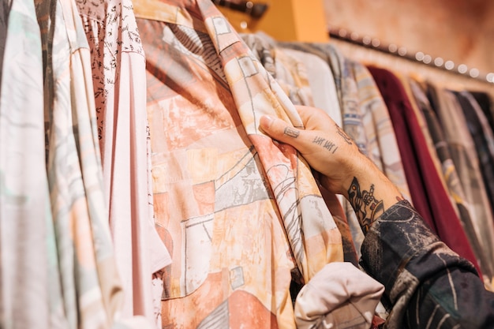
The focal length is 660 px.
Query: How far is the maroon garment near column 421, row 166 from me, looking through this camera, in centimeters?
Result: Roughly 151.5 centimeters
